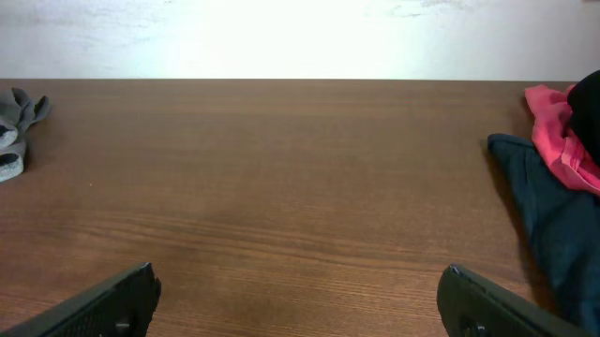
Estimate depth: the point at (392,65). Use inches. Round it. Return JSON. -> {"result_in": 22}
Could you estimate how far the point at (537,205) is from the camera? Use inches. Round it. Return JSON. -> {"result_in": 12}
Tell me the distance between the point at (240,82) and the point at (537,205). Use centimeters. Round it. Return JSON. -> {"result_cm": 52}
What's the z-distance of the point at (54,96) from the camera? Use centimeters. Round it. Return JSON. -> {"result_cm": 62}
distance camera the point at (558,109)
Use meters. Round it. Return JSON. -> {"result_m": 0.40}
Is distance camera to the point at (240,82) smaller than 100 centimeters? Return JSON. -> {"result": true}
